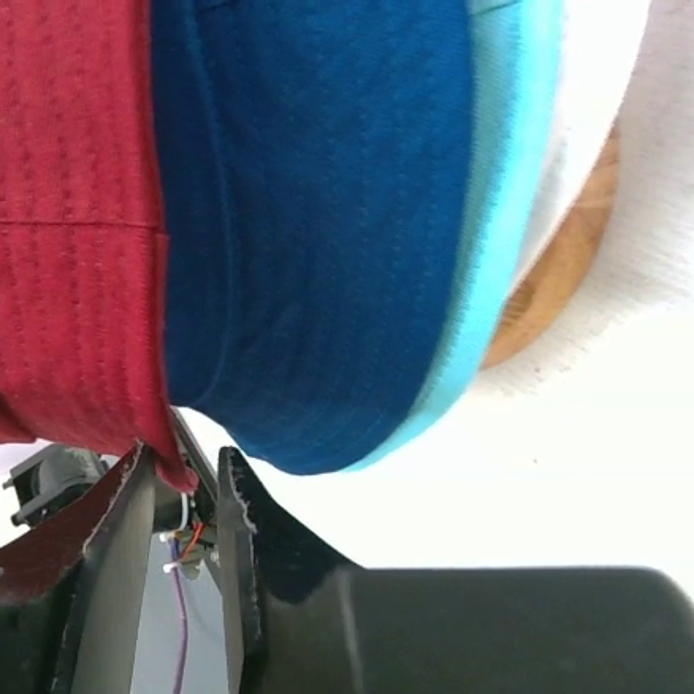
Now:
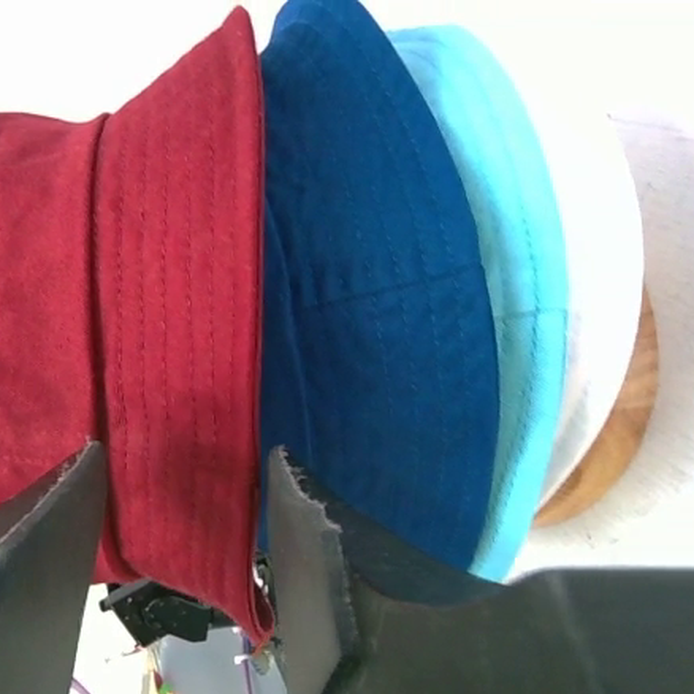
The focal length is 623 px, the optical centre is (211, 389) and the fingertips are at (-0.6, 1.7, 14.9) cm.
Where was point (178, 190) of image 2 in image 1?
out of view
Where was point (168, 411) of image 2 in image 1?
[24, 141]
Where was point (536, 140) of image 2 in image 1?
out of view
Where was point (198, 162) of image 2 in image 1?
out of view
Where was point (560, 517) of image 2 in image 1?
[505, 352]
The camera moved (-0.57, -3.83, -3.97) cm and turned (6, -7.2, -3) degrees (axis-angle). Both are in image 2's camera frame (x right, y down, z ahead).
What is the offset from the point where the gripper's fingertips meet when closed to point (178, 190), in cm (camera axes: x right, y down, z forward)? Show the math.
Match in image 1: out of view, so can't triangulate
Depth ≈ 15.6 cm
Right of the camera = (x - centre x) × depth / focal length = (178 - 211) × 15.6 / 623 = -0.8 cm
Down from the camera = (y - centre y) × depth / focal length = (190 - 389) × 15.6 / 623 = -5.0 cm
From the fingertips = (right, down, depth) - fingertips = (-0.8, -5.0, 15.6) - (-0.6, 1.7, 14.9) = (-0.2, -6.7, 0.7) cm
Between the fingers? no
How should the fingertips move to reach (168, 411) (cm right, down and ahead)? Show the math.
Match in image 1: (24, 141)
Lens distortion: small
Corrected for the turn = (24, 141) rotated by (-6, 7.2, 3) degrees = (122, 213)
Parallax in y = 213 - 411 = -198 px
Pixels from centre = 213 - 389 = -176 px
Depth = (focal length × move down - pixels from centre × move ahead) / parallax = (623 × (-3.83) - (-176) × (-3.97)) / (-198) = (-2386.09 - 698.72) / (-198) = -3084.81 / (-198) = 15.6 cm
Right of the camera = (x - centre x) × depth / focal length = (168 - 211) × 15.6 / 623 = -1.1 cm
Down from the camera = (y - centre y) × depth / focal length = (411 - 389) × 15.6 / 623 = 0.6 cm
From the fingertips = (right, down, depth) - fingertips = (-1.1, 0.6, 15.6) - (-0.6, 1.7, 14.9) = (-0.5, -1.1, 0.7) cm
Between the fingers? maybe
